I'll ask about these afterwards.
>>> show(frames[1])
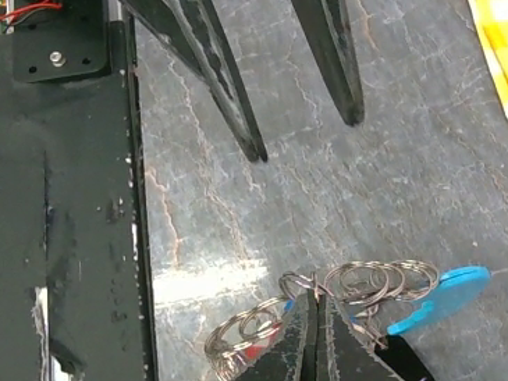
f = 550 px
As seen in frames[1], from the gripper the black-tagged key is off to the right.
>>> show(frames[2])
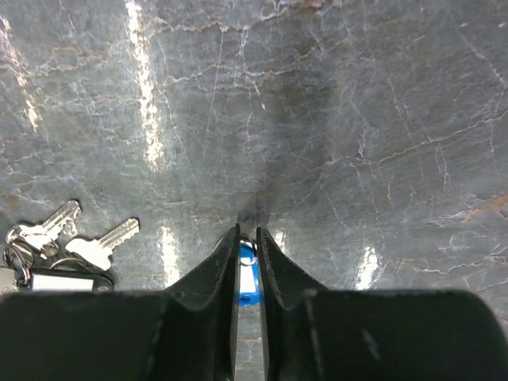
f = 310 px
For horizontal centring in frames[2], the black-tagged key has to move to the right.
